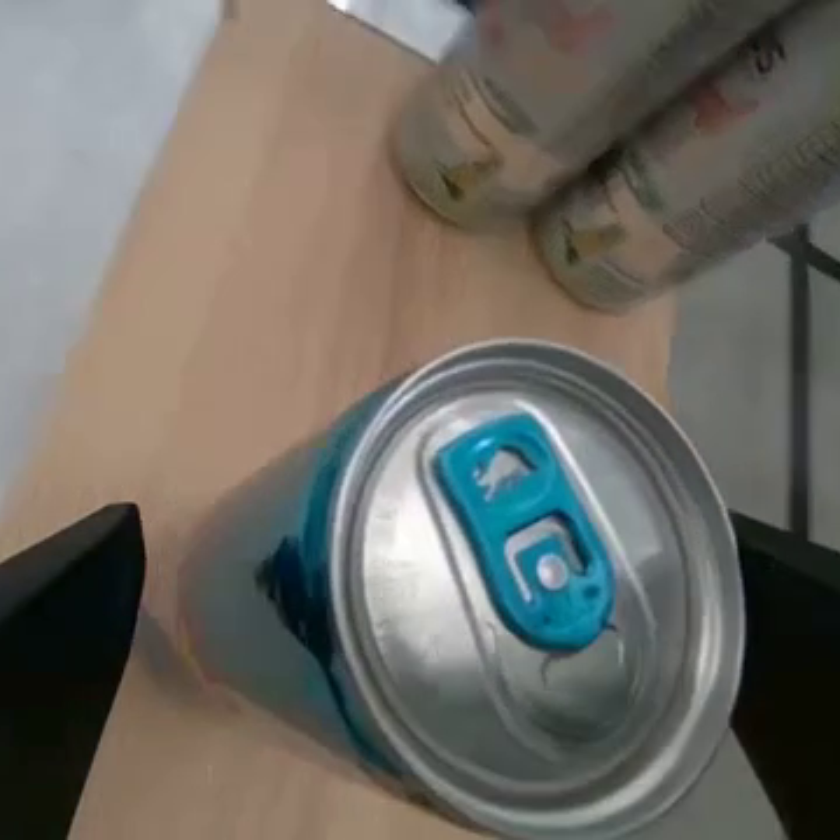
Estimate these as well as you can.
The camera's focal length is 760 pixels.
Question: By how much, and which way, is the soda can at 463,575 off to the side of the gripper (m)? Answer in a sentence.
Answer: In the left-right direction, the soda can at 463,575 is displaced from the claw by 0.004 meters to the right.

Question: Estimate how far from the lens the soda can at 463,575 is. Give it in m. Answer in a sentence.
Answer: The range from the camera to the soda can at 463,575 is 0.078 meters.

